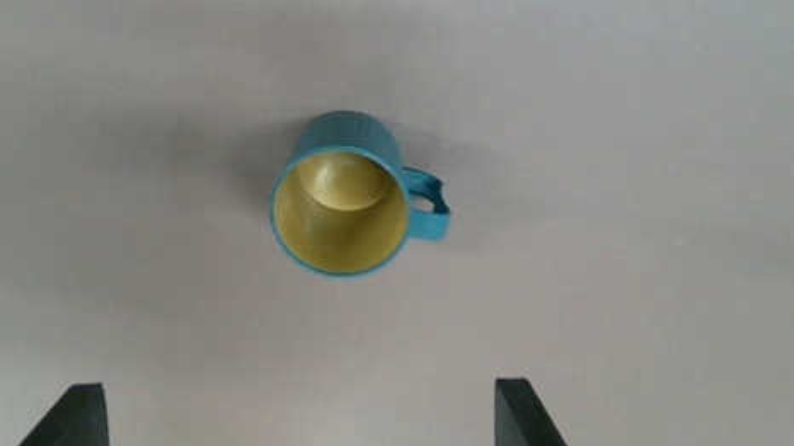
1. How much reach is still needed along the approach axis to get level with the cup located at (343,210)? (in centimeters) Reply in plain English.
Around 30.6 cm forward.
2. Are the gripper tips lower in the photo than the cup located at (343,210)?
Yes.
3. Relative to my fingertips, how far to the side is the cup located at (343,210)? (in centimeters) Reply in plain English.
Roughly 1.3 cm right.
